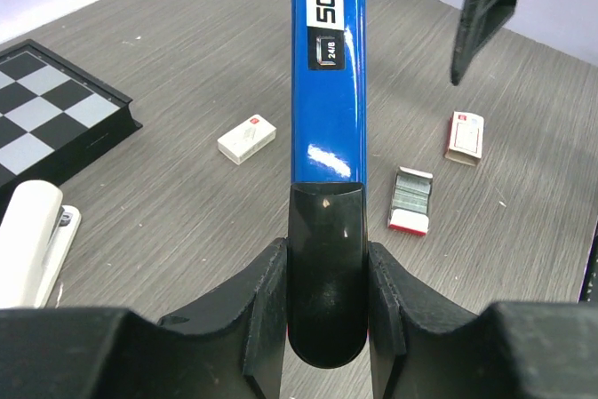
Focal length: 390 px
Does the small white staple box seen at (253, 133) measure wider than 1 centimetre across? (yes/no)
yes
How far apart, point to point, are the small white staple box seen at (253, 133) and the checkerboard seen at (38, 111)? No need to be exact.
Best guess: 20 centimetres.
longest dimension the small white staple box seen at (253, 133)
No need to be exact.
About 6 centimetres.
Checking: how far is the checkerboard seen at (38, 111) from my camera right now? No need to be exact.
Approximately 36 centimetres.
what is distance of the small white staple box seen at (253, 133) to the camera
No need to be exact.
That's 41 centimetres.
